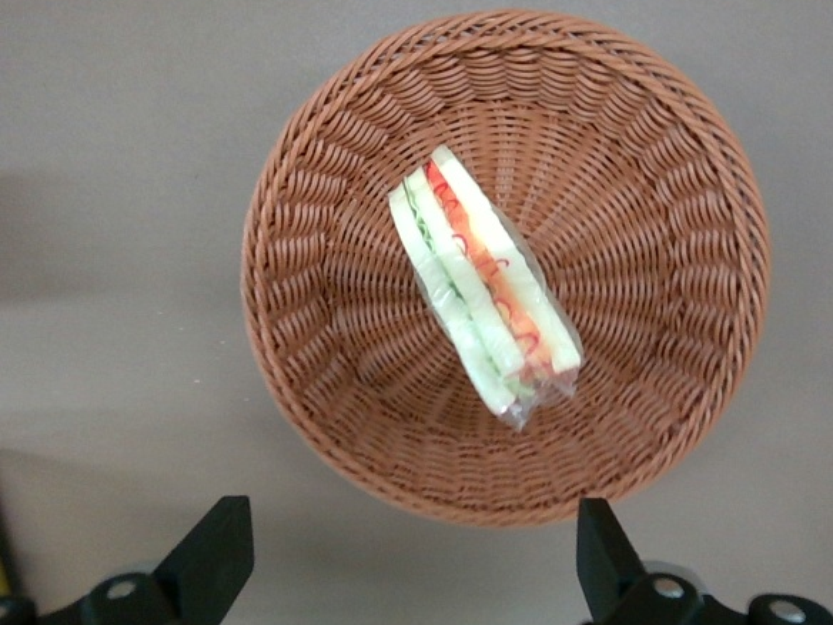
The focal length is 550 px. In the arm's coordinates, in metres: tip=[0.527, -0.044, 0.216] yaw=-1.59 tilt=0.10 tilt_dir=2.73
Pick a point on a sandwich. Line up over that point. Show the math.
Sandwich: pixel (482, 307)
Spot straight below the gripper: (450, 332)
Gap right in the image ≈ 0.020 m
Gap up in the image ≈ 0.036 m
Image right, in the arm's axes = (cos(yaw), sin(yaw)) = (cos(-1.59), sin(-1.59)) = (-0.019, -1.000)
Image up, in the arm's axes = (-sin(yaw), cos(yaw)) = (1.000, -0.019)
Move = gap right × image right + gap up × image up = 0.020 × (-0.019, -1.000) + 0.036 × (1.000, -0.019) = (0.036, -0.021) m
Target = tip + move = (0.527, -0.044) + (0.036, -0.021) = (0.563, -0.065) m
Length of the move = √(0.036² + (-0.021)²) = 0.042 m
Lined up before the move (within 0.02 m)? 0.042 ≥ 0.02, so no
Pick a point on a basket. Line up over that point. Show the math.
Basket: pixel (685, 408)
Spot straight below the gripper: (450, 332)
Gap right in the image ≈ 0.141 m
Gap up in the image ≈ -0.038 m
Image right, in the arm's axes = (cos(yaw), sin(yaw)) = (cos(-1.59), sin(-1.59)) = (-0.019, -1.000)
Image up, in the arm's axes = (-sin(yaw), cos(yaw)) = (1.000, -0.019)
Move = gap right × image right + gap up × image up = 0.141 × (-0.019, -1.000) + (-0.038) × (1.000, -0.019) = (-0.041, -0.140) m
Target = tip + move = (0.527, -0.044) + (-0.041, -0.140) = (0.486, -0.184) m
Length of the move = √((-0.041)² + (-0.140)²) = 0.146 m
Lined up before the move (within 0.02 m)? 0.146 ≥ 0.02, so no
